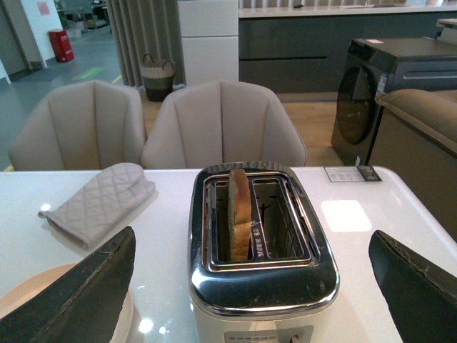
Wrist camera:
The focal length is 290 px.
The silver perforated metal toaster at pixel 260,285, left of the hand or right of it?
Right.
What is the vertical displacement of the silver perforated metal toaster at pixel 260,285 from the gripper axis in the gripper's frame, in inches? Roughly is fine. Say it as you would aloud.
Down six inches.
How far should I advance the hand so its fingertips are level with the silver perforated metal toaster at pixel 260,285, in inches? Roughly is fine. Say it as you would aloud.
Four inches.
